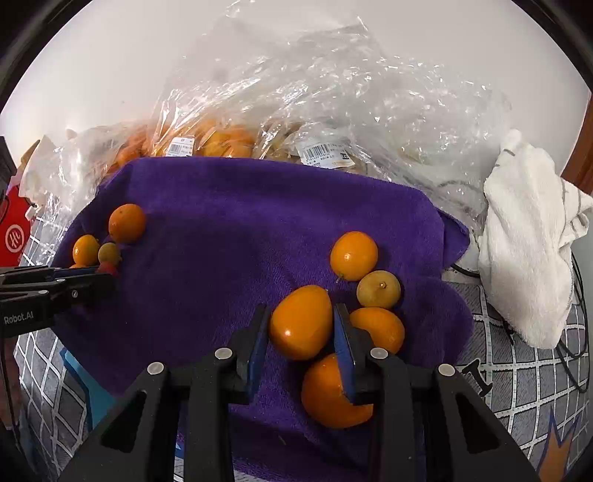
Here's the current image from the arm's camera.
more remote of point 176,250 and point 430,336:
point 176,250
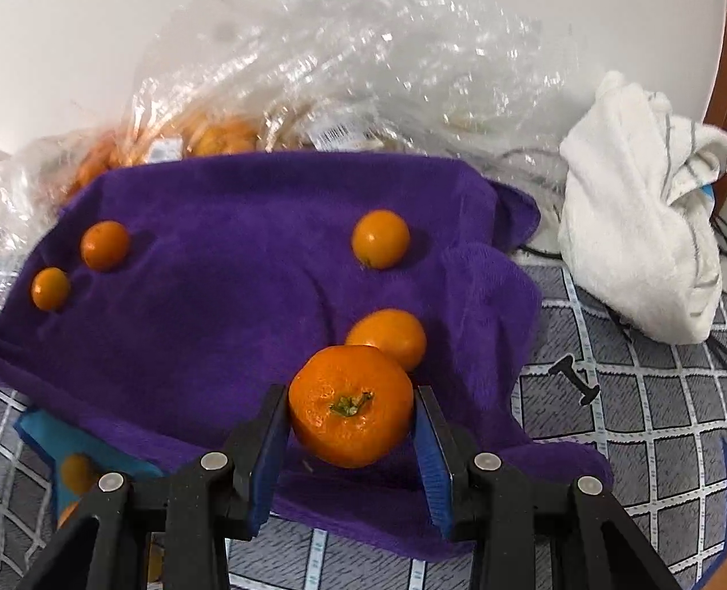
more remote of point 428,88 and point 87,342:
point 428,88
